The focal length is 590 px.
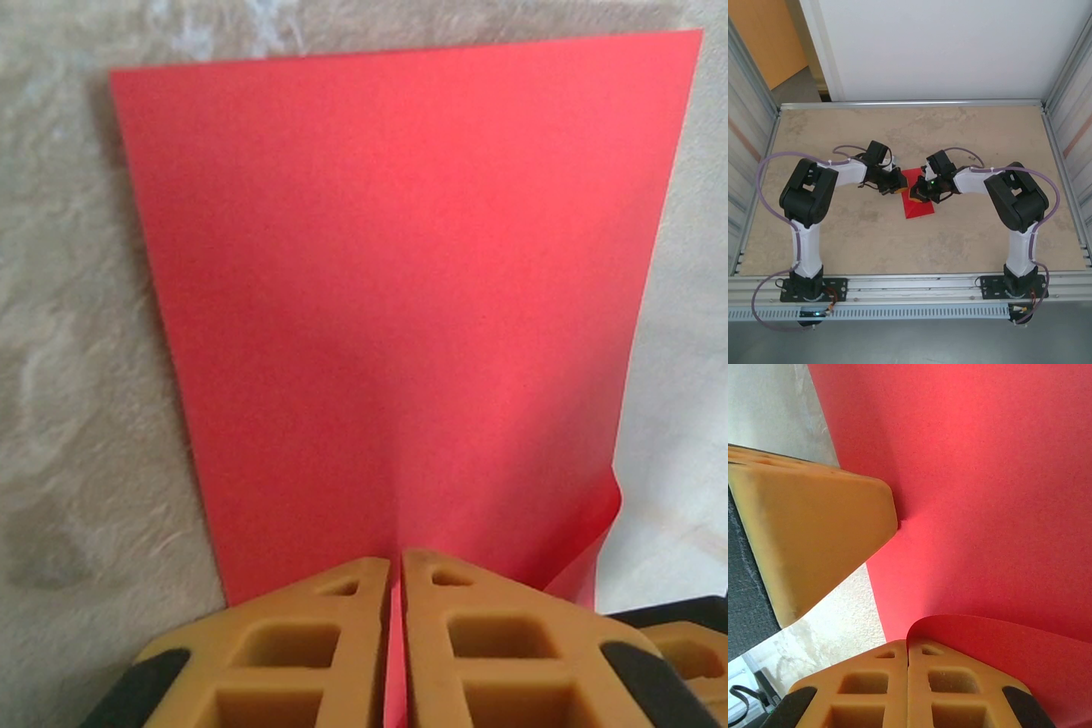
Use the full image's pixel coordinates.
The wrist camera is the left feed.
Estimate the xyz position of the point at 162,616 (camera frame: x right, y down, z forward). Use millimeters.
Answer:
(-23, 29, 68)

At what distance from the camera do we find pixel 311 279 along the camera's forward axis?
0.07 meters

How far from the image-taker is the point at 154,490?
0.202 ft

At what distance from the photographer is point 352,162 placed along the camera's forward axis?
0.06 m

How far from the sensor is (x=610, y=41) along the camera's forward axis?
86 mm

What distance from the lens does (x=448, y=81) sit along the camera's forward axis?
0.223 ft

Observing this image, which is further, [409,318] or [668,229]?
[668,229]

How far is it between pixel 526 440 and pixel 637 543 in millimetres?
99

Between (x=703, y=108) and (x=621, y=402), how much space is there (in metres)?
0.06

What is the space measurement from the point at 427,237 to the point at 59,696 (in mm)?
66

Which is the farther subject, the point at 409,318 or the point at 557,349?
the point at 557,349

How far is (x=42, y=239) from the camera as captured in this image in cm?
4.7

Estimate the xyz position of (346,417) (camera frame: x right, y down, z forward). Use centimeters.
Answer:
(-0.2, 0.7, 7.6)

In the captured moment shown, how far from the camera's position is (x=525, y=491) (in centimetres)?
11.7

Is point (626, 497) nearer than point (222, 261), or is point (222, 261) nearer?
point (222, 261)

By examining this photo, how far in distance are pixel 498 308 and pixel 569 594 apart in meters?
0.10

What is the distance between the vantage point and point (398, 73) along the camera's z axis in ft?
0.21
